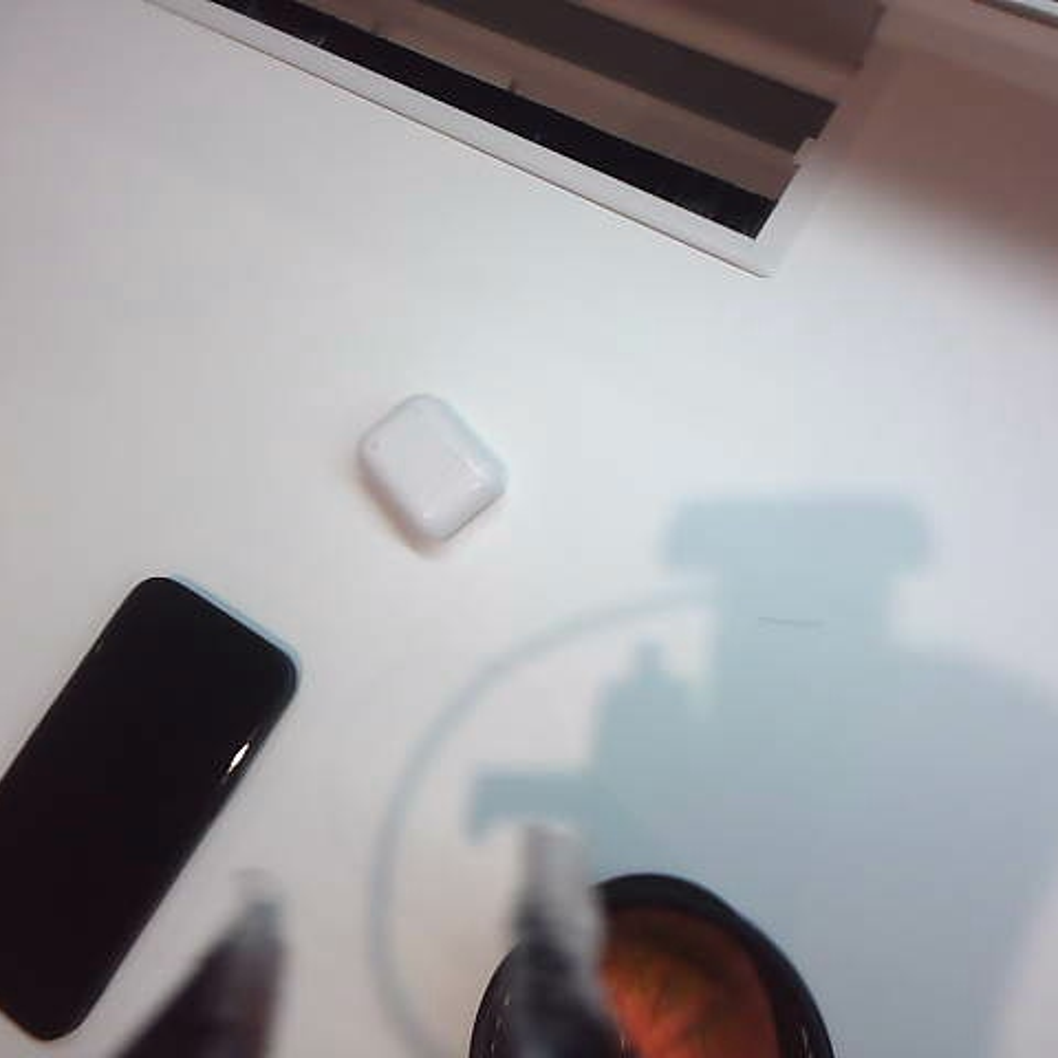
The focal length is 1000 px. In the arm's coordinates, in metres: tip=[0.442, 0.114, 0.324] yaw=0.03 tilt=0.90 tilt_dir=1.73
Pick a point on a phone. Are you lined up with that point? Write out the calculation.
Phone: at (58, 876)
Where the gripper would land if lowered straight down: (597, 894)
Error right in the image ≈ -0.202 m
Error up in the image ≈ 0.003 m
Image right, in the arm's axes = (cos(yaw), sin(yaw)) = (cos(0.03), sin(0.03)) = (1.000, 0.030)
Image up, in the arm's axes = (-sin(yaw), cos(yaw)) = (-0.030, 1.000)
Move = error right × image right + error up × image up = -0.202 × (1.000, 0.030) + 0.003 × (-0.030, 1.000) = (-0.202, -0.003) m
Target = tip + move = (0.442, 0.114) + (-0.202, -0.003) = (0.240, 0.111) m
Distance to move = √((-0.202)² + (-0.003)²) = 0.202 m
Lined up (within 0.02 m)? 0.202 ≥ 0.02, so no
